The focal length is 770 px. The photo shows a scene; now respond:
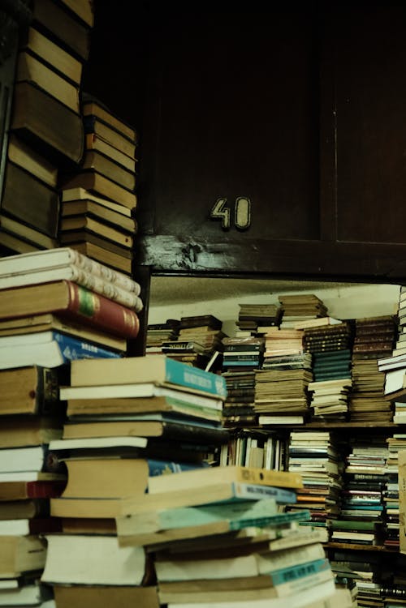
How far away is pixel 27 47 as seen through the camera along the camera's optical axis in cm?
255

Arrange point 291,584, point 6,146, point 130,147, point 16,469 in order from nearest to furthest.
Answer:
point 291,584 → point 16,469 → point 6,146 → point 130,147

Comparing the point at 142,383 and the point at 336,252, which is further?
the point at 336,252

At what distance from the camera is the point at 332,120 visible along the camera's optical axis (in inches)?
134

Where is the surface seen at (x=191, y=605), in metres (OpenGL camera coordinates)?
(-0.03, -0.66, -1.67)

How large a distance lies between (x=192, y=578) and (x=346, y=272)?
6.09 ft

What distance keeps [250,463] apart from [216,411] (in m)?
3.12

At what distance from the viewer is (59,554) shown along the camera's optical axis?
1895mm

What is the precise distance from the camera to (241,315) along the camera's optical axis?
5.54 metres

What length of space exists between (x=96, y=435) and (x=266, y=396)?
329 cm

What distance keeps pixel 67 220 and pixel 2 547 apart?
124 centimetres

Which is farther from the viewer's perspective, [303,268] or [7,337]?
[303,268]

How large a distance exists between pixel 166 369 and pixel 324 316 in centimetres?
367

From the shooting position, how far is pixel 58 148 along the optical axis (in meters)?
2.64

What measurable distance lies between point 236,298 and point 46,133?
360cm

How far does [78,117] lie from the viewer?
279 centimetres

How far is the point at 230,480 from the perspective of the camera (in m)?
1.63

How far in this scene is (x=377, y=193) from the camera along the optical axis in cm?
337

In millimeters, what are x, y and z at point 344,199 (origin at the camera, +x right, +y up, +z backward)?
(617, 454, -3340)

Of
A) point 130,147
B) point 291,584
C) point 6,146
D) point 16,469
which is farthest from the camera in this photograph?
point 130,147

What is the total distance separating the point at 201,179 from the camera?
336 centimetres

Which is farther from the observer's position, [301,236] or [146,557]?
[301,236]

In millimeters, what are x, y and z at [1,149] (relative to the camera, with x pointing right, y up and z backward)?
(-634, 486, -2410)
